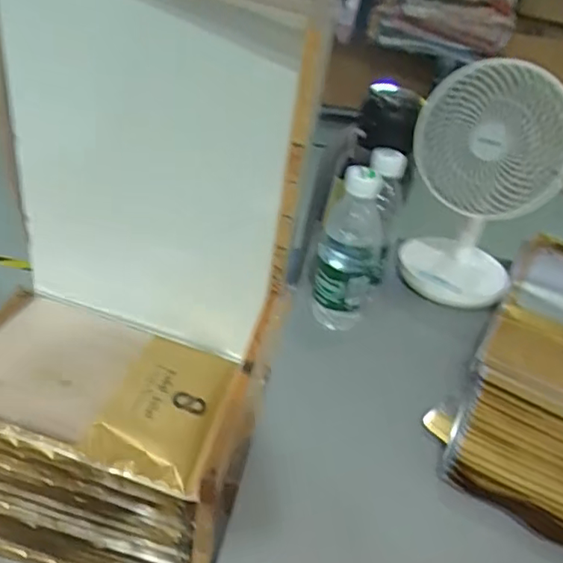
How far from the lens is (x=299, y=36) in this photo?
55.9cm

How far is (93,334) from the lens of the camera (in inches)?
29.15

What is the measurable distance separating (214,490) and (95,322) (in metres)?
0.39

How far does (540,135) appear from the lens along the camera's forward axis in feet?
1.94

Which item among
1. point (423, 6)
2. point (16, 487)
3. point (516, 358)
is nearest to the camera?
point (516, 358)

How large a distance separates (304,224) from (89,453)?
43.6 centimetres

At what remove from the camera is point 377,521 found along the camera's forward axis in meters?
0.46

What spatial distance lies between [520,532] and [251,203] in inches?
28.00

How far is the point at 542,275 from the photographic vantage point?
2.366 ft

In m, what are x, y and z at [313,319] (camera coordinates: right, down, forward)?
(0.035, 0.043, 0.621)

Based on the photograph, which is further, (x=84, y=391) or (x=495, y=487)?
(x=84, y=391)

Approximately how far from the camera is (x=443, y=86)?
607mm

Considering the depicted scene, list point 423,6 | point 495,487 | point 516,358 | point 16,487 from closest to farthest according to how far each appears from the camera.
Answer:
point 495,487, point 516,358, point 16,487, point 423,6

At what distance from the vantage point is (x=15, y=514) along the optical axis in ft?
2.16

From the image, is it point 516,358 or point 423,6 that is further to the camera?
point 423,6

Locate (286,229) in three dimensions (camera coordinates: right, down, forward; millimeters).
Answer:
(5, -58, 632)

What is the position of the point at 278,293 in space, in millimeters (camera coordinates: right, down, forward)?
(-3, 14, 656)

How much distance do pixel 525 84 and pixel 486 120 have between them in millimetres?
54

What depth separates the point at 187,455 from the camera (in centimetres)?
63.3

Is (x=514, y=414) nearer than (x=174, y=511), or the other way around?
(x=514, y=414)

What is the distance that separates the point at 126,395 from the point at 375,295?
0.32 metres

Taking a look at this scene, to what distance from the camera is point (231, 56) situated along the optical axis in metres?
0.63

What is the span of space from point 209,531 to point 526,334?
1.281 ft
